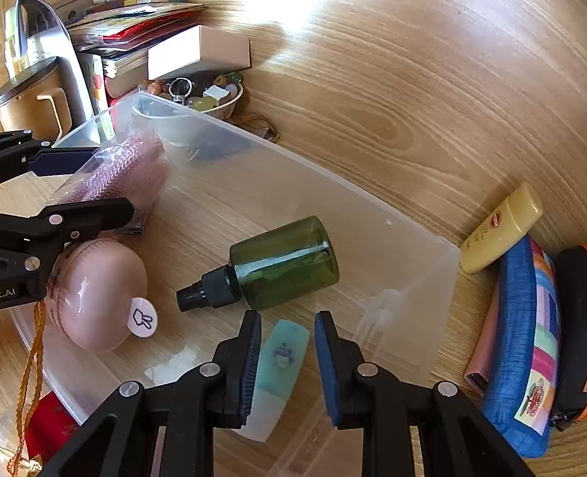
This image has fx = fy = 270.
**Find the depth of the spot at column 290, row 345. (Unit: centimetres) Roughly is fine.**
14 centimetres

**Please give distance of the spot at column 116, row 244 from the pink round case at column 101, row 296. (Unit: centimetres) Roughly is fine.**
3 centimetres

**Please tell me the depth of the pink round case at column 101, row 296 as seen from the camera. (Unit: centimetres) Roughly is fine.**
10 centimetres

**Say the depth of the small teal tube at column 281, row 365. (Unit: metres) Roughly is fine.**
0.13 metres

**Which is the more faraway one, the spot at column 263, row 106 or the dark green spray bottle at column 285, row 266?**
the spot at column 263, row 106

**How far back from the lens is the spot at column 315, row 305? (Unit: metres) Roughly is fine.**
0.17 metres

